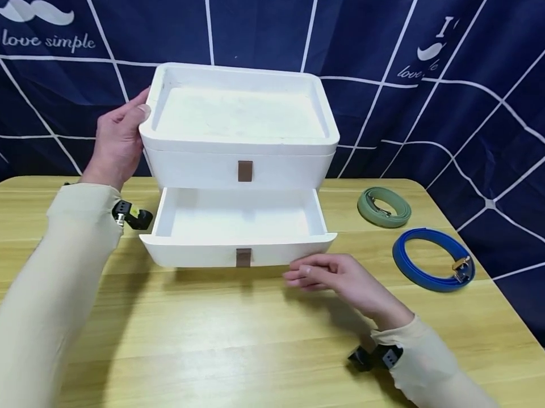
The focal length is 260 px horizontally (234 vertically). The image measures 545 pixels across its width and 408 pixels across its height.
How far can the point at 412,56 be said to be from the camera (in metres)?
0.445

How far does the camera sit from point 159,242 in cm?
35.6

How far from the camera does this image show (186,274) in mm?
468

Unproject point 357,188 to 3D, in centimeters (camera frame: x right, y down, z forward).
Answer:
(22.2, -4.6, 68.8)

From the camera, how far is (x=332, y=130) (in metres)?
0.391

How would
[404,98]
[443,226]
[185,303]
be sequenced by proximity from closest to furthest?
[185,303]
[404,98]
[443,226]

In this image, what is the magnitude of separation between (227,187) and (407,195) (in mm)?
511

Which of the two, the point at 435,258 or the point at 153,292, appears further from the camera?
the point at 435,258

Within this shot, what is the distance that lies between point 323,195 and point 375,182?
173mm

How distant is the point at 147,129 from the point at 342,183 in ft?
1.625

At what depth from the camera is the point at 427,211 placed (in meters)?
0.661

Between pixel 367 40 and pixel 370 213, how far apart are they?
36.5cm

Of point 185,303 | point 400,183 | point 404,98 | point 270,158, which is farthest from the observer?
point 400,183

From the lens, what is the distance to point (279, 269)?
0.491 meters

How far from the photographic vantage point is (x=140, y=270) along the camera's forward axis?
46.2 cm

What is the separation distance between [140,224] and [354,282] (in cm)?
30.8

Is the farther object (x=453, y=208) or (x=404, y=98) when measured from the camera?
(x=453, y=208)

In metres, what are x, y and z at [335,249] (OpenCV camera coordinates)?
(0.136, 0.108, 0.563)

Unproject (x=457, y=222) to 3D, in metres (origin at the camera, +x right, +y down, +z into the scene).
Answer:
(0.434, 0.047, 0.613)

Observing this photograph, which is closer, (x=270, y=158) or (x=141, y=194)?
(x=270, y=158)

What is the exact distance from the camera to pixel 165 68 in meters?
0.431

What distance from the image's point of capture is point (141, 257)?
480mm

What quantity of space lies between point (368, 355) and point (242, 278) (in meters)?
0.232
